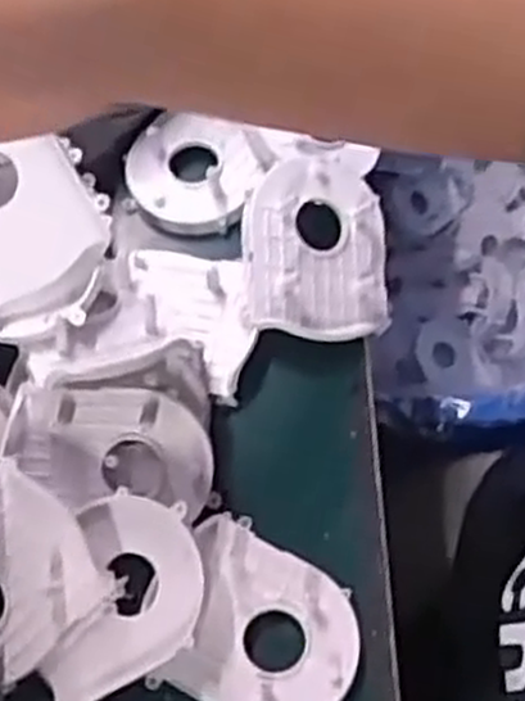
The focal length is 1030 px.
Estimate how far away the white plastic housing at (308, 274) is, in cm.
45.8
